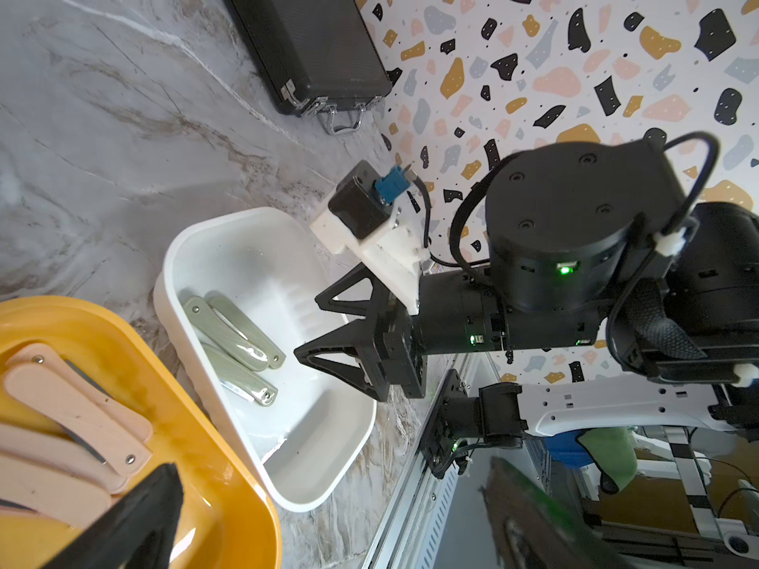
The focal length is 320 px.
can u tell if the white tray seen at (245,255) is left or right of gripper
Left
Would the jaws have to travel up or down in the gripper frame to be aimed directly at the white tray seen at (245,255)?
Down
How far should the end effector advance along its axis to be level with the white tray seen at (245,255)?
27.2 cm
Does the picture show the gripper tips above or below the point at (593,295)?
Below
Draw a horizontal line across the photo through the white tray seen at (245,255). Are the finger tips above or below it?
Below
